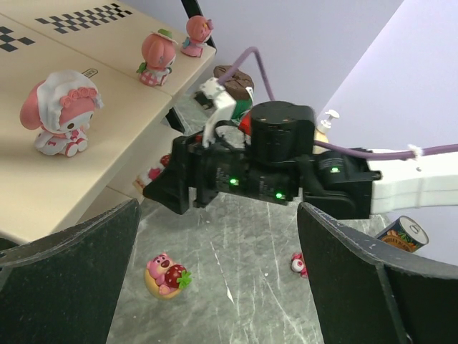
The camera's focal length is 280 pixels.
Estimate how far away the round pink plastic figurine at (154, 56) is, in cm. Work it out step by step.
Real size ≈ 3.5 cm
Edge pixels: (142, 54), (174, 61)
Apparent size = √((174 - 142)² + (61 - 54)²) = 33 px
Distance = focal length · real size / apparent size = 280 · 3.5 / 33 = 29.7 cm
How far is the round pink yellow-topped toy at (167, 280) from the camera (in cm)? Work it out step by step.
Real size ≈ 6.2 cm
Edge pixels: (148, 263), (180, 292)
Apparent size = √((180 - 148)² + (292 - 263)²) = 43 px
Distance = focal length · real size / apparent size = 280 · 6.2 / 43 = 40.4 cm
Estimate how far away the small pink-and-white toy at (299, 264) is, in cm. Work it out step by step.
Real size ≈ 3.6 cm
Edge pixels: (299, 253), (299, 272)
Apparent size = 272 - 253 = 19 px
Distance = focal length · real size / apparent size = 280 · 3.6 / 19 = 53.1 cm
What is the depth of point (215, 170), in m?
0.340
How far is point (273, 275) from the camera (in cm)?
50.8
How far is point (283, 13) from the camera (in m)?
0.765
